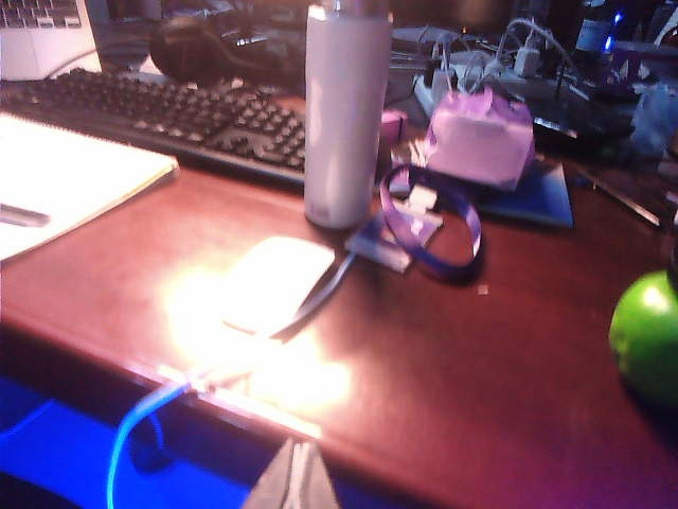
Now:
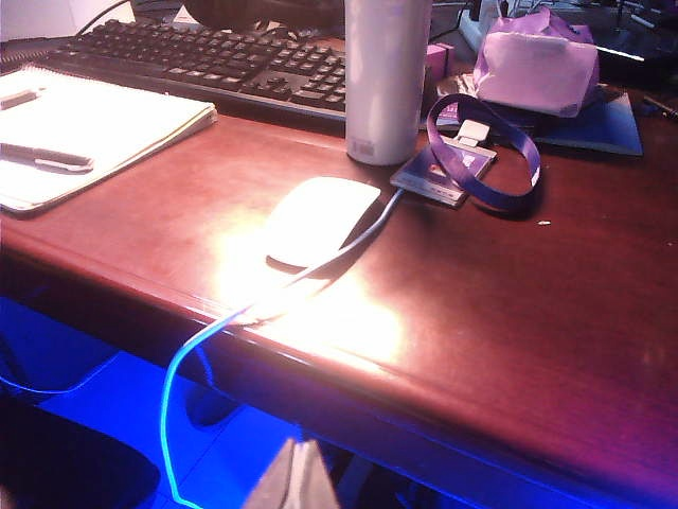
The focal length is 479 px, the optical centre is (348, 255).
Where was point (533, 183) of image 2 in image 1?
[474, 254]
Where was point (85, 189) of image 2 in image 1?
[42, 245]
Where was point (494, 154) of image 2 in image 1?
[440, 221]
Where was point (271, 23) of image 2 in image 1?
[236, 81]
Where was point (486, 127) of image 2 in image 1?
[434, 195]
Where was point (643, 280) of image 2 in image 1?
[568, 348]
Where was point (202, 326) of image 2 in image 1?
[156, 392]
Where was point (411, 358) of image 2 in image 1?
[357, 426]
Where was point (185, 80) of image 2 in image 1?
[150, 134]
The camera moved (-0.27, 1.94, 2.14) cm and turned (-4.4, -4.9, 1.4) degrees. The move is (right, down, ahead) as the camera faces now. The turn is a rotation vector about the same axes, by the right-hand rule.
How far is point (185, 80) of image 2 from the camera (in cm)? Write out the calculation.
Match in image 1: (150, 134)
Lens distortion: small
With the camera's turn undone = (150, 134) rotated by (4.4, 4.9, -1.4) degrees = (189, 103)
Disparity in y = 103 − 80 = 23 px
Pixels from centre = 103 − 255 = -152 px
Depth = (focal length × move down − pixels from centre × move ahead) ÷ disparity = (479 × 1.94 − (-152) × 2.14) ÷ 23 = (929.26 − (-325.28)) ÷ 23 = 1254.54 ÷ 23 = 54.5 cm
